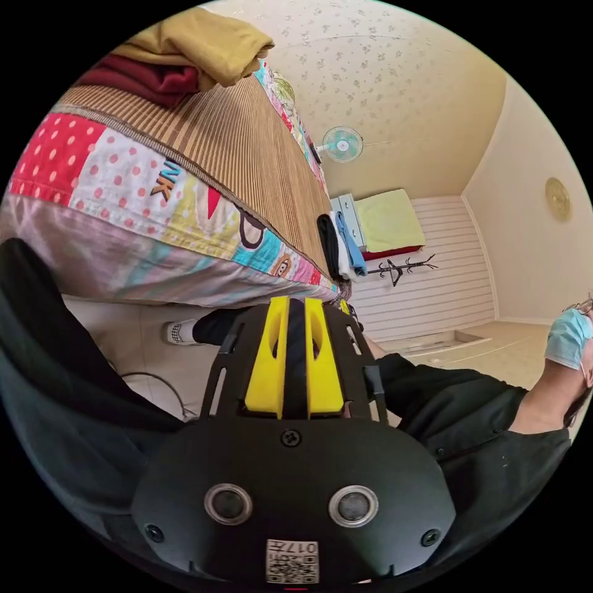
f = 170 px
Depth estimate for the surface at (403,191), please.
2.02 m
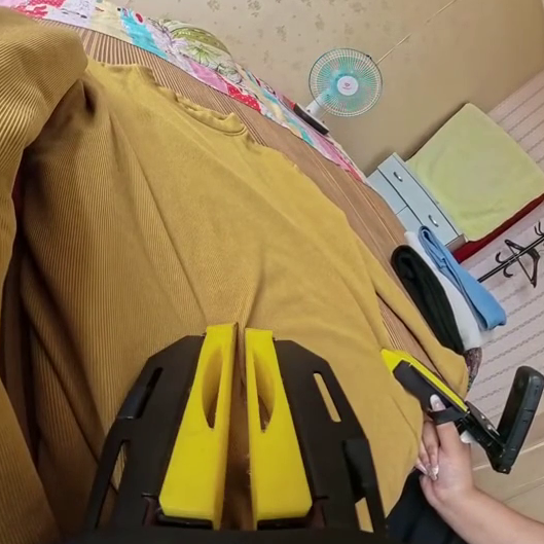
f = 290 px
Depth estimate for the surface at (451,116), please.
2.07 m
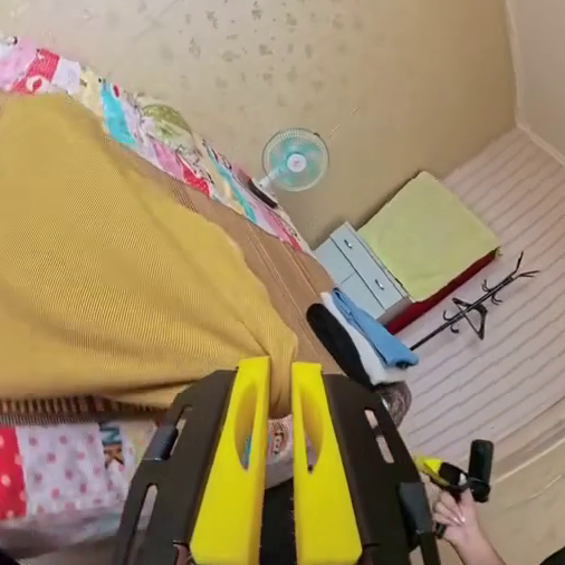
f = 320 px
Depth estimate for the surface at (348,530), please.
0.05 m
